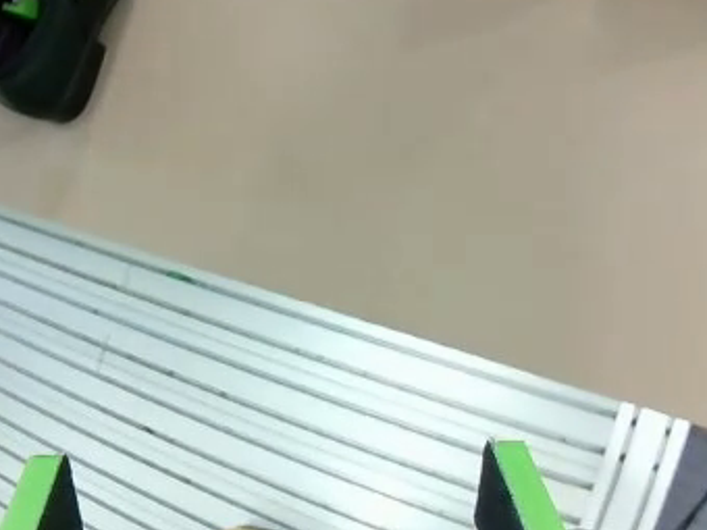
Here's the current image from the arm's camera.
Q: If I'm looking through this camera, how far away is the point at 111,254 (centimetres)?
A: 73.2cm
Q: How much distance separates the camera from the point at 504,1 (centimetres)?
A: 50.0cm
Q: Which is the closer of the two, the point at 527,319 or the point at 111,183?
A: The point at 527,319
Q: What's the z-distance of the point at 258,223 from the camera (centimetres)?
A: 53.8cm
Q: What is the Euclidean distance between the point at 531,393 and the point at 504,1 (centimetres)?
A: 30.5cm
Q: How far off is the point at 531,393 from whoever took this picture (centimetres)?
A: 59.9cm
